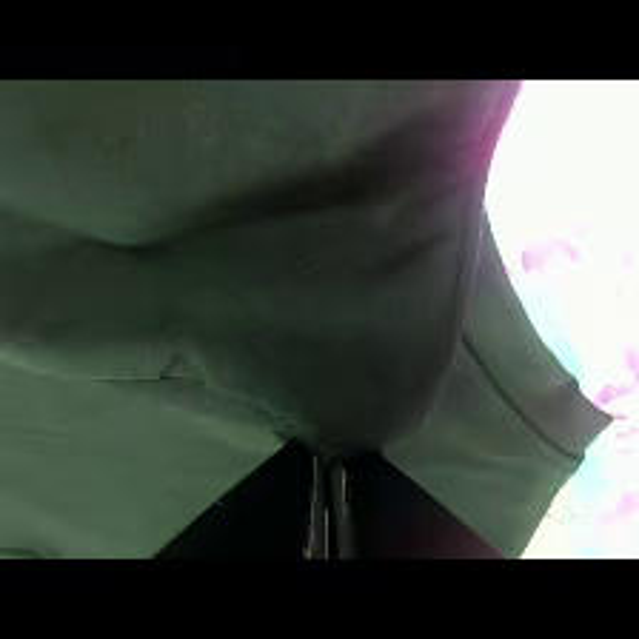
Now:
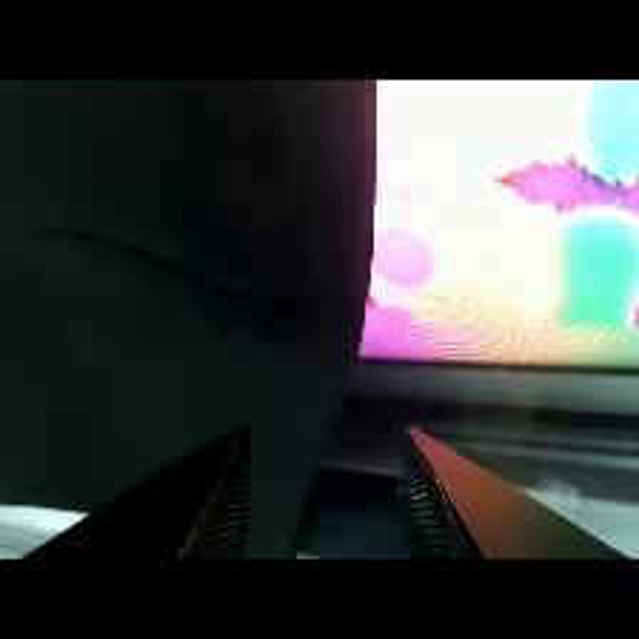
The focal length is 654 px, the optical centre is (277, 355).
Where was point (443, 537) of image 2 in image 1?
on the gripper
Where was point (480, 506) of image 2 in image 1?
on the gripper
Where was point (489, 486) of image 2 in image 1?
on the gripper
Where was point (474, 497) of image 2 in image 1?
on the gripper
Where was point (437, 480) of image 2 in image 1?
on the gripper
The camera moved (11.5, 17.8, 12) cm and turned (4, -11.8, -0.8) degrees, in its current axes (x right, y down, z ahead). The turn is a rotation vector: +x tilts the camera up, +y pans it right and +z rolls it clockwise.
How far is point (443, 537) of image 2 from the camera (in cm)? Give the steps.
Match in image 1: it moves with the camera, so can't triangulate
Estimated depth ≈ 13.7 cm
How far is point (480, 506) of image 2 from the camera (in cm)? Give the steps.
Match in image 1: it moves with the camera, so can't triangulate
Estimated depth ≈ 12.5 cm
